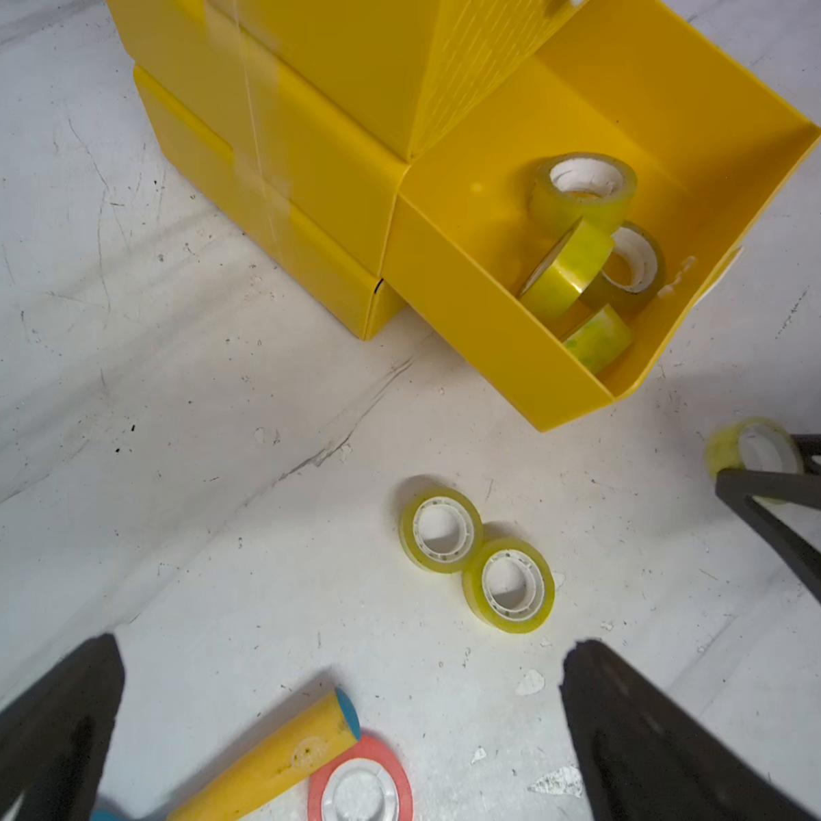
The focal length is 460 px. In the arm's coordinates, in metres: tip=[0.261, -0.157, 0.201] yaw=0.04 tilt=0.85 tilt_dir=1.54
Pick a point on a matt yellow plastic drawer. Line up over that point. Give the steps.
Matt yellow plastic drawer: pixel (630, 89)
Where the gripper would land: (324, 622)
Offset right in the picture ~ 0.169 m
Offset up in the picture ~ 0.264 m
Picture right, in the arm's axes = (cos(yaw), sin(yaw)) = (cos(0.04), sin(0.04)) = (0.999, 0.040)
Picture up, in the arm's axes = (-sin(yaw), cos(yaw)) = (-0.040, 0.999)
Move = offset right * picture right + offset up * picture up = 0.169 * (0.999, 0.040) + 0.264 * (-0.040, 0.999) = (0.158, 0.270) m
New position = tip + move = (0.261, -0.157) + (0.158, 0.270) = (0.419, 0.113) m
Distance to move = sqrt(0.158**2 + 0.270**2) = 0.313 m
Already lined up (within 0.02 m)? 0.313 >= 0.02, so no
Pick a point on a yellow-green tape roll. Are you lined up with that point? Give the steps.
Yellow-green tape roll: pixel (507, 571)
Where the gripper would land: (324, 622)
Offset right in the picture ~ 0.111 m
Offset up in the picture ~ 0.026 m
Picture right, in the arm's axes = (cos(yaw), sin(yaw)) = (cos(0.04), sin(0.04)) = (0.999, 0.040)
Picture up, in the arm's axes = (-sin(yaw), cos(yaw)) = (-0.040, 0.999)
Move = offset right * picture right + offset up * picture up = 0.111 * (0.999, 0.040) + 0.026 * (-0.040, 0.999) = (0.110, 0.030) m
New position = tip + move = (0.261, -0.157) + (0.110, 0.030) = (0.371, -0.127) m
Distance to move = sqrt(0.110**2 + 0.030**2) = 0.114 m
Lined up (within 0.02 m)? 0.114 >= 0.02, so no
